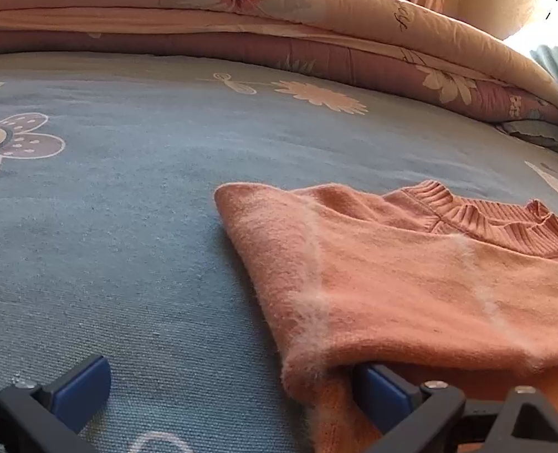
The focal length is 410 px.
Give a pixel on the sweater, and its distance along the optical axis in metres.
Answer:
(430,289), 0.198 metres

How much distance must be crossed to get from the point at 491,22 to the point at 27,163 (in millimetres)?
2268

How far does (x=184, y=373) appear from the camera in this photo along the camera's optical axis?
0.500ft

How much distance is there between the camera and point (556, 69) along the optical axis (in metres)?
0.881

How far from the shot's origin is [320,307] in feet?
0.491

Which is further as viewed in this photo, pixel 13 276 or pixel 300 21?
pixel 300 21

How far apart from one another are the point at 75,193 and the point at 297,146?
8.67 inches

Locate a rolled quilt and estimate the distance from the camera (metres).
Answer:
[180,17], 0.697 metres

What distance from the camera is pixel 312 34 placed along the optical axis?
2.448 feet

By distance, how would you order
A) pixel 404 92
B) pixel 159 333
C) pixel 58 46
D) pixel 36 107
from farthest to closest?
pixel 404 92 > pixel 58 46 > pixel 36 107 > pixel 159 333

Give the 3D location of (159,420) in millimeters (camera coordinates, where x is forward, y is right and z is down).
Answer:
(132, -42, 69)

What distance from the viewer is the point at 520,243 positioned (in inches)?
12.44

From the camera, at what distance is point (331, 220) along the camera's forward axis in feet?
0.754

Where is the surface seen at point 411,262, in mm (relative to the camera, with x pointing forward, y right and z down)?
(218, 73, 19)

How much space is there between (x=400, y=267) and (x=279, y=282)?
0.241ft

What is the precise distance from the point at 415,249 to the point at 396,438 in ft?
0.565

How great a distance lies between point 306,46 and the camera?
0.754m

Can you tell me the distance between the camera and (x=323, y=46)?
75.8 cm

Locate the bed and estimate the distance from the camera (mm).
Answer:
(42, 233), 207 mm

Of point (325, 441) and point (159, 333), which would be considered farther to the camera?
point (159, 333)
